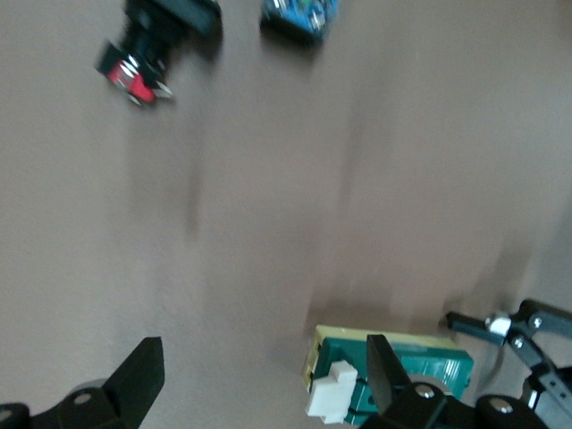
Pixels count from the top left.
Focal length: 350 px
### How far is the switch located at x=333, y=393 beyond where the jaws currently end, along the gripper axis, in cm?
3.6 centimeters

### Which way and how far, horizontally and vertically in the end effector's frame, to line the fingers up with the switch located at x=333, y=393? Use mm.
39 millimeters to the right / 52 millimeters down

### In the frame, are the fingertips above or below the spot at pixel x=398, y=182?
below

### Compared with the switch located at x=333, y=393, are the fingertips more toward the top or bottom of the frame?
top

